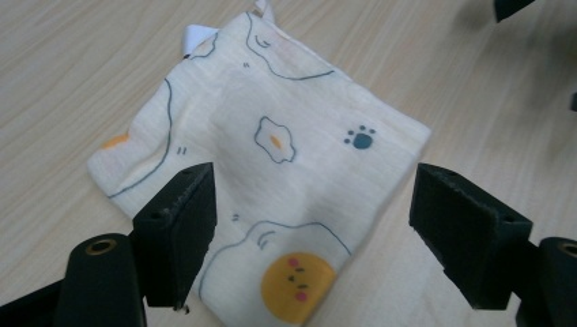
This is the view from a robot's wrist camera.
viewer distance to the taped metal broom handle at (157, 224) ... no taped metal broom handle in view
range to the folded cloth at (272, 183) ... 155 millimetres
